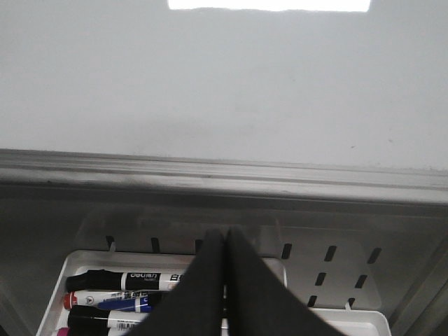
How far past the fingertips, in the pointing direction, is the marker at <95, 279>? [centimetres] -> 15.2 cm
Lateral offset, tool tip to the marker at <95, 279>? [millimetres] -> Left by 114 mm
